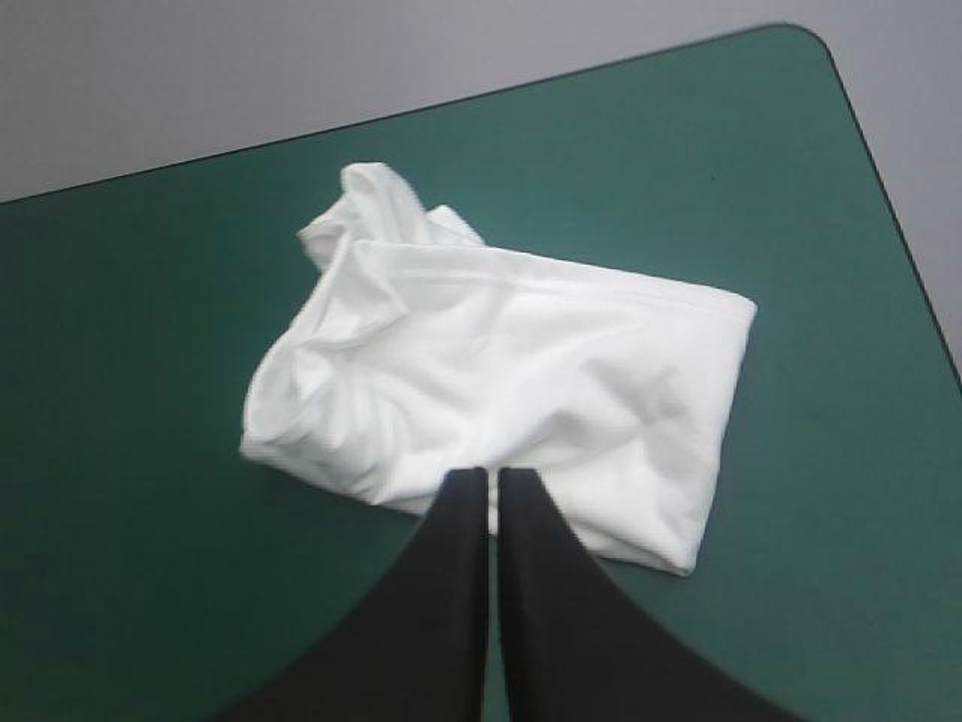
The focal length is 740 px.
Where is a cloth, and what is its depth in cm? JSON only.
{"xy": [439, 352], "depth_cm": 44.0}
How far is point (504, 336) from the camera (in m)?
0.43
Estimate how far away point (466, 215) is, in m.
0.48
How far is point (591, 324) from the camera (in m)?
0.43
